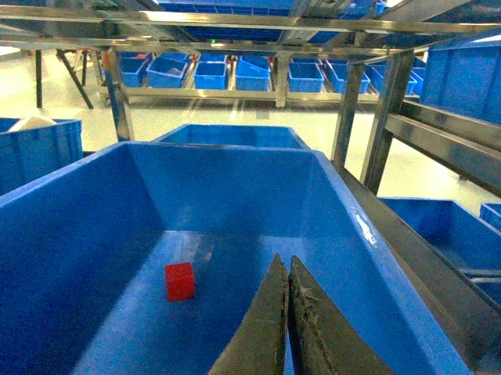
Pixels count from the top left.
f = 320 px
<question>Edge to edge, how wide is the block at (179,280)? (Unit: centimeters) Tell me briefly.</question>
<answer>The physical width of the block at (179,280) comes out to 3.7 centimeters.</answer>
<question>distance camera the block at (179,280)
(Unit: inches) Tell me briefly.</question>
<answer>The distance between the lens and the block at (179,280) is 16.2 inches.</answer>
